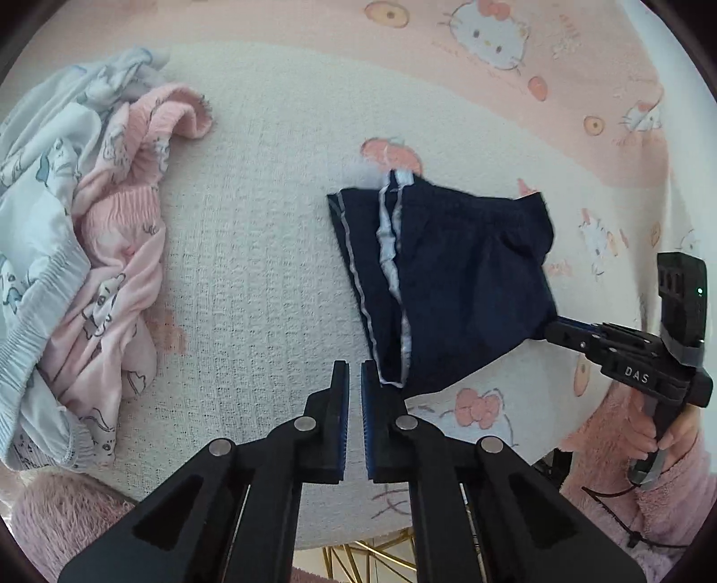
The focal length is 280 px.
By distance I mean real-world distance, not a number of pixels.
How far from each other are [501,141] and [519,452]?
36.4cm

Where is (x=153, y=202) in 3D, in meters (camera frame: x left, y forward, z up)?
(0.120, 0.126, 0.058)

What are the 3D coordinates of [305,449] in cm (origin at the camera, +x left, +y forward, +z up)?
(1.4, 7.1, -4.3)

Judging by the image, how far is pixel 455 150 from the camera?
239mm

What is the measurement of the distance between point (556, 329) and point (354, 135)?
24.1 centimetres

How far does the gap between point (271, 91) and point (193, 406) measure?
0.251m

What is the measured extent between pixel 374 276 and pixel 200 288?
10.4 centimetres

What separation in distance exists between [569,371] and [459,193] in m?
0.252

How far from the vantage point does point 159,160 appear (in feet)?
0.420

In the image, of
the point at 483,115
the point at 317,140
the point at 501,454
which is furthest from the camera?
the point at 483,115

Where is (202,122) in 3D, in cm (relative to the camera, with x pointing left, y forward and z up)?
(11.2, 15.0, 13.0)

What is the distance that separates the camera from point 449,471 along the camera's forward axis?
0.057 m

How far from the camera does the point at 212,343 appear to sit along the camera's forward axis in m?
0.144

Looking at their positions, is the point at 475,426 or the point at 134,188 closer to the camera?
the point at 134,188

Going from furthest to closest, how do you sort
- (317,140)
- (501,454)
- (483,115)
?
(483,115), (317,140), (501,454)

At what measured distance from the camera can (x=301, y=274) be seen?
6.60 inches

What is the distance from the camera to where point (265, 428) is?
144 millimetres

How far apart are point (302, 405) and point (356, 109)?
0.800ft

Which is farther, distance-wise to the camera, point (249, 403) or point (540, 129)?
point (540, 129)

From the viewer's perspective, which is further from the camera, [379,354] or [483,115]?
[483,115]

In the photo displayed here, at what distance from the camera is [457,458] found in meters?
0.067

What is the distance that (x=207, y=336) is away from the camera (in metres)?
0.143

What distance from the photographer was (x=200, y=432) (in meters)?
0.131
